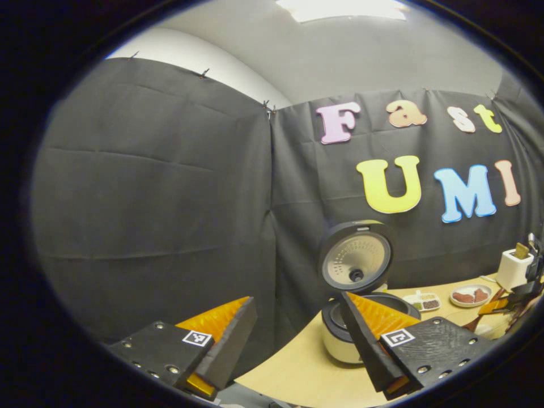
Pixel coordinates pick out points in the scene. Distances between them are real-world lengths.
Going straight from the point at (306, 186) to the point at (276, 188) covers 196 millimeters.
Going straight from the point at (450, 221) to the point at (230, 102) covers 1534 millimeters.
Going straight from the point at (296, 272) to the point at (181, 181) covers 825 millimeters.
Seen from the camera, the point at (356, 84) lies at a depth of 2059 millimeters.
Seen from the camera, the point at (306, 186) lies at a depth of 1036 millimeters.
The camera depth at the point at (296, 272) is 987 millimeters.
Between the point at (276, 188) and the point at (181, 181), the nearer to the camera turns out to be the point at (181, 181).
